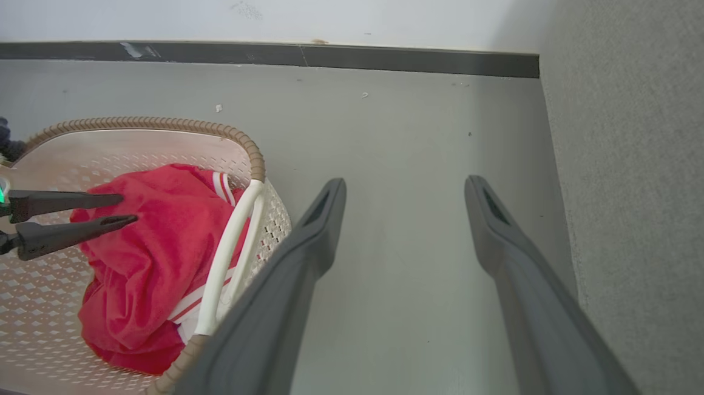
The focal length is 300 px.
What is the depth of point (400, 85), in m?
0.496
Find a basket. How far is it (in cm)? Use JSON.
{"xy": [82, 151], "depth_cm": 31.0}
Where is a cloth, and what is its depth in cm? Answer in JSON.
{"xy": [149, 257], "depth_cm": 25.8}
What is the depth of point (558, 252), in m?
0.350
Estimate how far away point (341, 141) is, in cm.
44.8
